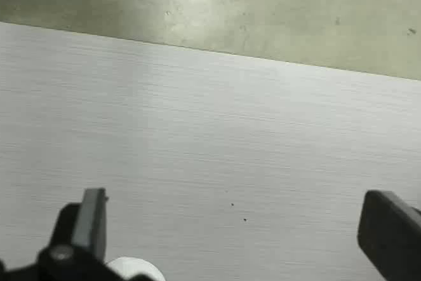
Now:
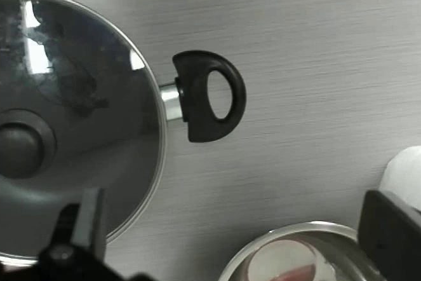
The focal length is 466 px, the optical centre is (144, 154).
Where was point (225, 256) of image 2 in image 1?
out of view
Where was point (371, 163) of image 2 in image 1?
hidden
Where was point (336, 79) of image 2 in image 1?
[70, 192]
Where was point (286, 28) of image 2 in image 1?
[34, 144]
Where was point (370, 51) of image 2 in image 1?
[100, 176]
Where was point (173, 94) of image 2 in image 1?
out of view
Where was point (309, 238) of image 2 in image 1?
out of view
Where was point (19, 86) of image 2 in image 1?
out of view
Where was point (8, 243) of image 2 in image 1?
out of view
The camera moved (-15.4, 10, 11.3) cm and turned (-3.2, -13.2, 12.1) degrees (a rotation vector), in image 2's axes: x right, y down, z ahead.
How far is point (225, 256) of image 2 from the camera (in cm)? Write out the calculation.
Same point in image 1: out of view, so can't triangulate
Depth by eye ~ 56.3 cm
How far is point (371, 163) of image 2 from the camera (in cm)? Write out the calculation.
Same point in image 1: hidden, so can't triangulate
Depth by eye ~ 52.9 cm
